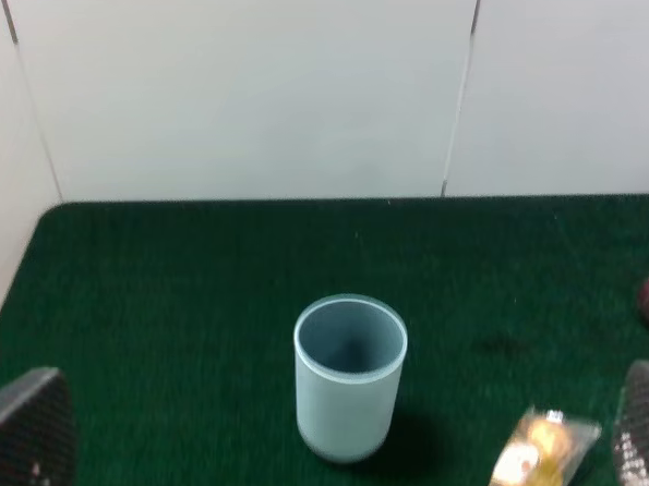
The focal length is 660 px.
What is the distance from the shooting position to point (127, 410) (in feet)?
1.61

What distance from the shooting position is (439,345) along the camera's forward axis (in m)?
0.55

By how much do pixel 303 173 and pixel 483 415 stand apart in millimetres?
316

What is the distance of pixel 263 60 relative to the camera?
61.4cm

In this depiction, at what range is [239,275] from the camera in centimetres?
60.7

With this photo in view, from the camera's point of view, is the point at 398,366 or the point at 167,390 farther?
the point at 167,390

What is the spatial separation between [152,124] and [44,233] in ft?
0.49

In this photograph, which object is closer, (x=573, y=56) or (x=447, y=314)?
(x=447, y=314)

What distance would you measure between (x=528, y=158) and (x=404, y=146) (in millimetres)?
136

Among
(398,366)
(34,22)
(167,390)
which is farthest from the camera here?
(34,22)

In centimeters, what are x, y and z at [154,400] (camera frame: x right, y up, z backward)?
(-12.8, -11.8, -49.8)

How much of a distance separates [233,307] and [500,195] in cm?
33.3

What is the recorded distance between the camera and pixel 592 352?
0.55 metres

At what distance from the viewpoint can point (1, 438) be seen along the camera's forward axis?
86 millimetres

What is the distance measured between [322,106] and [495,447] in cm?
35.0

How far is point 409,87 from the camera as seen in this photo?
64.4 centimetres

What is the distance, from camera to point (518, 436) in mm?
462

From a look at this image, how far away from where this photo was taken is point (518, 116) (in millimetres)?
674

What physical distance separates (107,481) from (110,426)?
43 mm

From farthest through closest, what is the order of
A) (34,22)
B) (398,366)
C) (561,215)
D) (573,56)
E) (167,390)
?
(561,215)
(573,56)
(34,22)
(167,390)
(398,366)

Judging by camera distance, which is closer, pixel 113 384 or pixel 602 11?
pixel 113 384

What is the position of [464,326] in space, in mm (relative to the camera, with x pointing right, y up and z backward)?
(119, -71, -570)

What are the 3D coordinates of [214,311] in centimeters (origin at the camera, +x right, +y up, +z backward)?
(-9.6, -5.8, -57.1)
